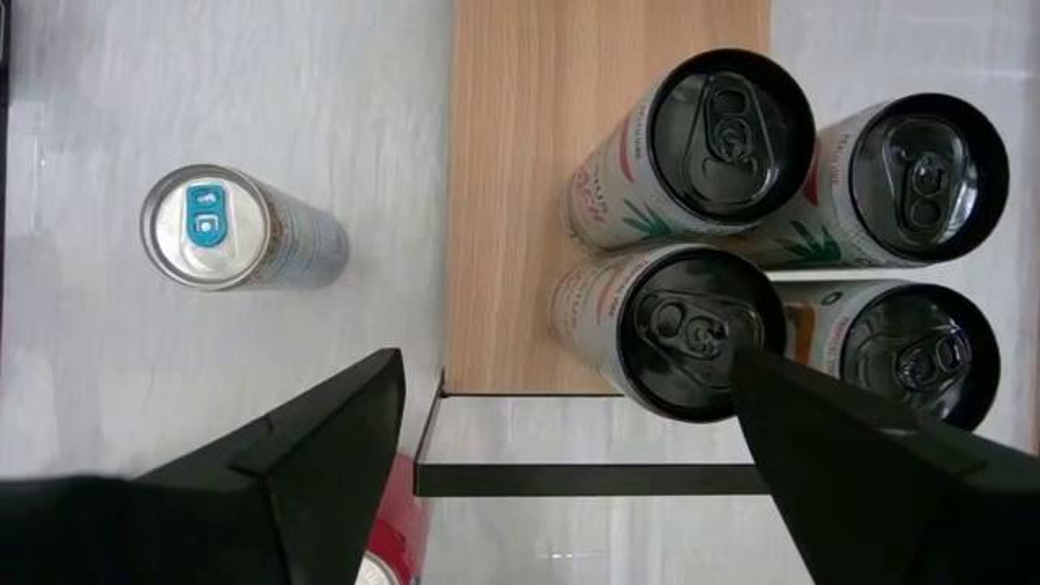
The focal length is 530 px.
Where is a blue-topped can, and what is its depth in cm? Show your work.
Location: (233, 236)
Edge pixels: (244, 174), (244, 288)
Apparent span = 288 − 174 = 114 px
Physical span ≈ 4.7 cm
Depth = focal length × physical span ÷ apparent span = 530 × 4.7 ÷ 114 = 21.9 cm
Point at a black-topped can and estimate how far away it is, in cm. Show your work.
Location: (901, 202)
Edge pixels: (862, 112), (865, 264)
Apparent span = √((865 − 862)² + (264 − 112)²) = 152 px
Physical span ≈ 5.0 cm
Depth = focal length × physical span ÷ apparent span = 530 × 5.0 ÷ 152 = 17.4 cm
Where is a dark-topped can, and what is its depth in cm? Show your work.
Location: (694, 169)
Edge pixels: (634, 109), (751, 226)
Apparent span = √((751 − 634)² + (226 − 109)²) = 165 px
Physical span ≈ 5.1 cm
Depth = focal length × physical span ÷ apparent span = 530 × 5.1 ÷ 165 = 16.4 cm
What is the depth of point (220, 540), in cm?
4.9
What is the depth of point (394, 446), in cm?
9.9
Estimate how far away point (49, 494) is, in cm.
3.4
